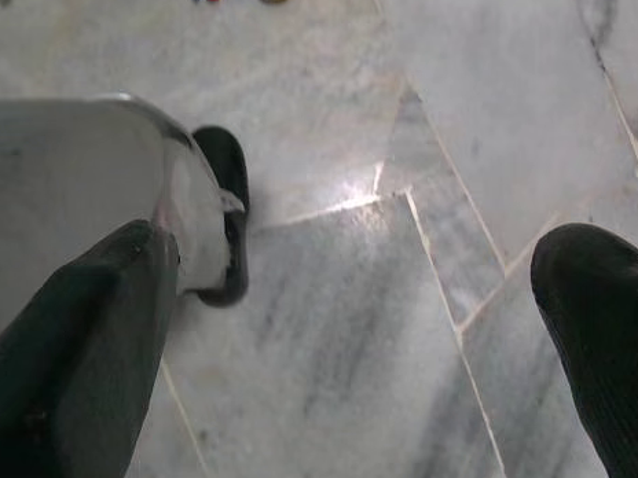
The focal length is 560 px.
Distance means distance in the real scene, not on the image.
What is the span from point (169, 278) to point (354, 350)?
0.550 meters

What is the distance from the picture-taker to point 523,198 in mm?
626

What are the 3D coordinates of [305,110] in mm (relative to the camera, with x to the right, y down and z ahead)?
(-15, -141, 608)

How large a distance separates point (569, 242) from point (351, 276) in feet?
1.745

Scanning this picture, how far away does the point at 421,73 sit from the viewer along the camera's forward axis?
24.01 inches

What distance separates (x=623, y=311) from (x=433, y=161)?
1.836 ft

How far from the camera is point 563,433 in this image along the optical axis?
65.0cm

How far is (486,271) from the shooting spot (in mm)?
631

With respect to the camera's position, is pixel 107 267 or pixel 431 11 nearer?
pixel 107 267

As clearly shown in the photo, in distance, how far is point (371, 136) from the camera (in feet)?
2.015

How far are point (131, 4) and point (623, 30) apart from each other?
544 millimetres

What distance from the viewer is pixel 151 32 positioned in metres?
0.591

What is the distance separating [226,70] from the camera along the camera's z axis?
1.965 ft

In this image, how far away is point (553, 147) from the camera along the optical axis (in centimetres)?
62.3

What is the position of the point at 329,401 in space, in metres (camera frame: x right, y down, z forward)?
(0.011, 0.184, 0.636)

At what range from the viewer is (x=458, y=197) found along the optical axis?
624mm

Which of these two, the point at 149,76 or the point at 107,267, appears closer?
the point at 107,267

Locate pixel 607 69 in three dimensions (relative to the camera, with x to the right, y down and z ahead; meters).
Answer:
(0.322, -0.190, 0.619)

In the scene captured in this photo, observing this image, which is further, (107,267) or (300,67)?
(300,67)

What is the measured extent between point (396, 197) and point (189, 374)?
0.999 feet

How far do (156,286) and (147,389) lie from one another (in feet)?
0.054
